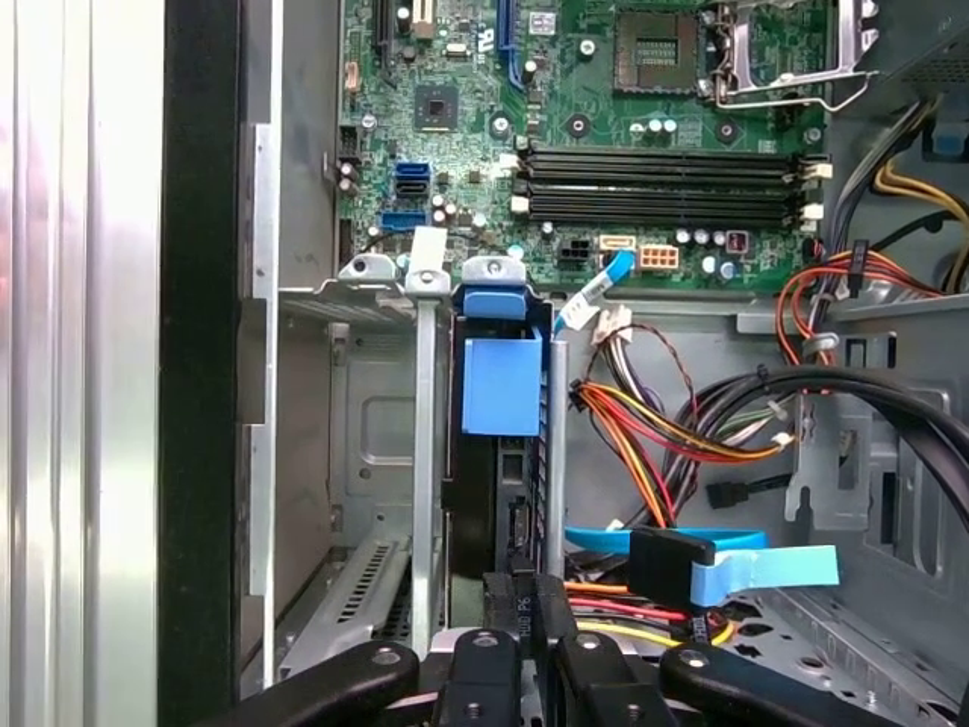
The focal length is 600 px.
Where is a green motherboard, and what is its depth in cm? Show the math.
Position in the image: (451, 94)
Edges: (341, 140), (822, 147)
Size in the image = sqrt((822 - 341)**2 + (147 - 140)**2) = 481 px
Physical size ~ 24.4 cm
Depth = focal length * physical size / size in the image = 600 * 24.4 / 481 = 30.4 cm
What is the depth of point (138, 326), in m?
0.32
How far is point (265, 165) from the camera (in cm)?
15.2
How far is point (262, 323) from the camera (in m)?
0.15
